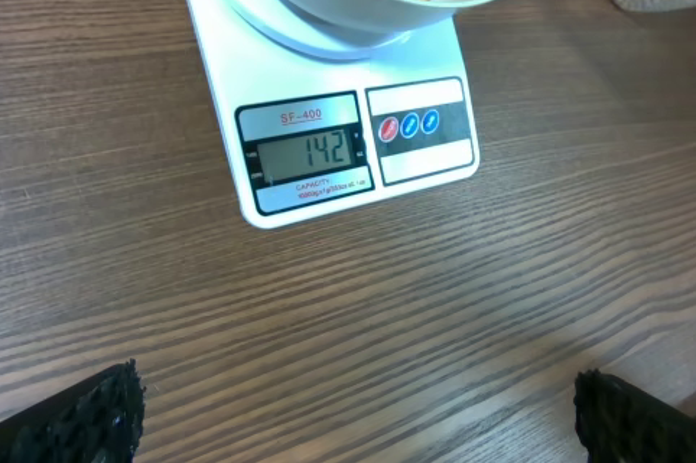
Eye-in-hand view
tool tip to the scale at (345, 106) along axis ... 18.5 centimeters
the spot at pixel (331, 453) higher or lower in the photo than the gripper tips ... lower
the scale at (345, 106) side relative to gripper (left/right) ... left
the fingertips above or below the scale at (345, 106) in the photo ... below
